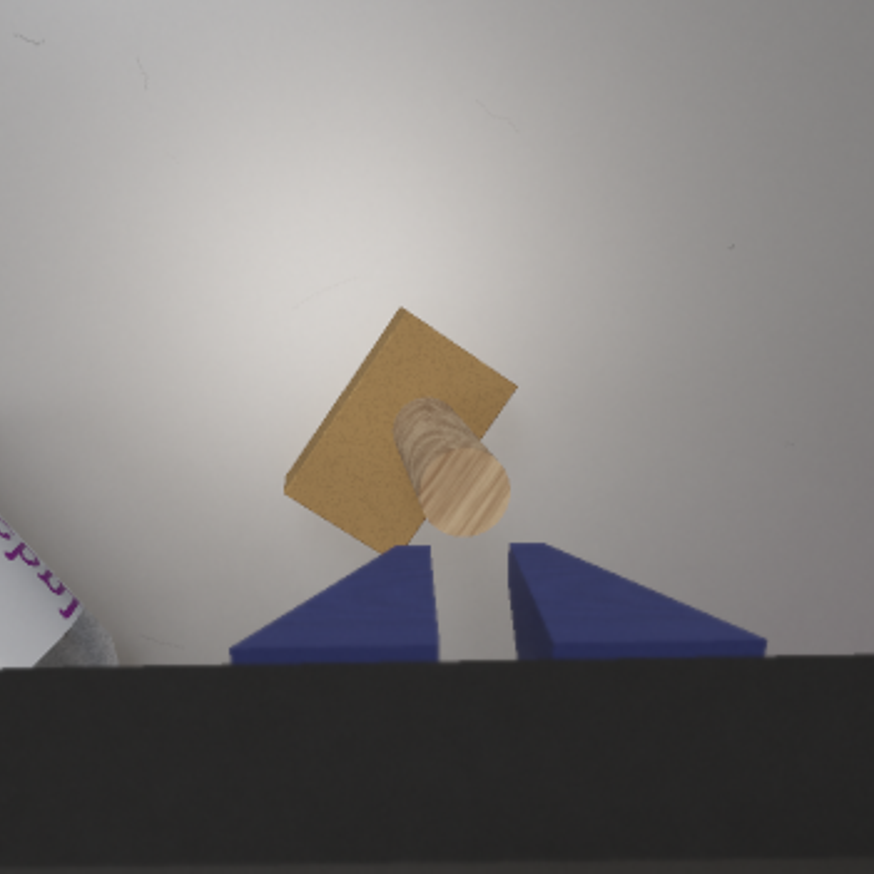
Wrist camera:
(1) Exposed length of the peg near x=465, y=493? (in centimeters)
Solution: Around 6.3 cm.
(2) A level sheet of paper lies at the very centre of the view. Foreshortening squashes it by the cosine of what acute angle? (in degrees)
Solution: Around 15 deg.
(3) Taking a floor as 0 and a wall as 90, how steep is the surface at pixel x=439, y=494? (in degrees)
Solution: Around 0 deg.
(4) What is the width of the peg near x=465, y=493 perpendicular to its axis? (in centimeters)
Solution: Around 1.9 cm.
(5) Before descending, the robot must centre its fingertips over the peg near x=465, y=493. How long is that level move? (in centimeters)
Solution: Around 0.6 cm.
